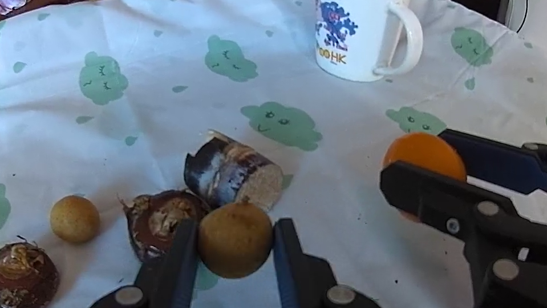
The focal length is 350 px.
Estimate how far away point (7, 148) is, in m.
0.229
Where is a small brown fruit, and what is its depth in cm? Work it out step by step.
Location: (235, 246)
Endpoints: (236, 203), (236, 279)
Apparent span = 279 - 203 = 76 px
Actual span ≈ 2.5 cm
Distance = focal length * actual span / apparent span = 350 * 2.5 / 76 = 11.5 cm
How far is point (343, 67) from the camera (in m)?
0.303
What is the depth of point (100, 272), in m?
0.156
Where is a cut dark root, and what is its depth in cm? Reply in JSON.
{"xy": [234, 171], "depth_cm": 16.6}
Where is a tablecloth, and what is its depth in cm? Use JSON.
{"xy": [132, 122], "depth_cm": 24.8}
